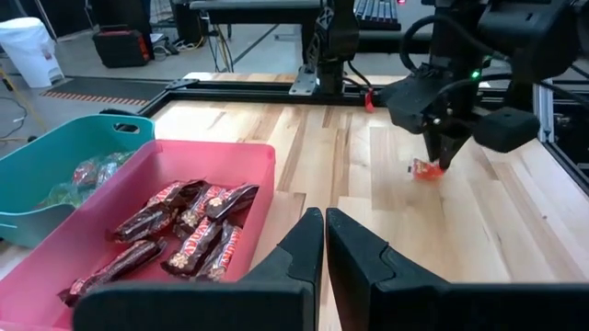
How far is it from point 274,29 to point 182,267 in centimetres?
517.9

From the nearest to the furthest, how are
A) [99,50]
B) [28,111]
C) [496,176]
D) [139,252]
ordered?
[139,252], [496,176], [28,111], [99,50]

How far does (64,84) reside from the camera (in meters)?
3.452

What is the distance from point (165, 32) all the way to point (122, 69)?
4.455 ft

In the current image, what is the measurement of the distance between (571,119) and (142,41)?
4227mm

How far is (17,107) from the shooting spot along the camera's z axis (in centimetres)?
298.9

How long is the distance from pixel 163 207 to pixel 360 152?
0.304 metres

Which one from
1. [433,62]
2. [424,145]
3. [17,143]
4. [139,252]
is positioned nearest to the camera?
[139,252]

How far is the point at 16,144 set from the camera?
7.928ft

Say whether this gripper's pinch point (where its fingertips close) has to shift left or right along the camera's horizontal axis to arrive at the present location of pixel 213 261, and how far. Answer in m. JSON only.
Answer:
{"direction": "left", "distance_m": 0.091}

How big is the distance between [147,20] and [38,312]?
4.308m

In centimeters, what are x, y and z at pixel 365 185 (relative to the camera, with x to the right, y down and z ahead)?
(9.7, 2.4, 42.1)

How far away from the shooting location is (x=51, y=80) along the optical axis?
11.324 feet

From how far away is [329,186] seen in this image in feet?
1.387

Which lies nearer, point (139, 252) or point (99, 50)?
point (139, 252)

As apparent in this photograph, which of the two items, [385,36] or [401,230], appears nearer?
[401,230]

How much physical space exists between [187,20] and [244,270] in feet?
17.416

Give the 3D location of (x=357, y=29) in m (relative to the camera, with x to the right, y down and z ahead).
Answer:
(0.110, -0.251, 0.538)

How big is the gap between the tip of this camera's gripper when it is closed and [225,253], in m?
0.215

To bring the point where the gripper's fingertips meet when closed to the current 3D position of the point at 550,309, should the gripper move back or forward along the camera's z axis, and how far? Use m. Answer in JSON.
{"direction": "back", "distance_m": 0.074}

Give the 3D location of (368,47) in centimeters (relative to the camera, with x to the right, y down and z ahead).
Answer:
(21.6, -36.5, 89.5)

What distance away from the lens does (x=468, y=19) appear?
0.291m

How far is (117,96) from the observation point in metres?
3.115

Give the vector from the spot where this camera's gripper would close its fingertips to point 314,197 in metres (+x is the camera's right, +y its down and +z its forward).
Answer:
(0.013, 0.020, 0.297)

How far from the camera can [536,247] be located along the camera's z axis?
1.057ft

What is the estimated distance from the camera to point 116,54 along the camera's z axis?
3645 millimetres

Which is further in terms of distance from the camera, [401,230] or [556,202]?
[556,202]
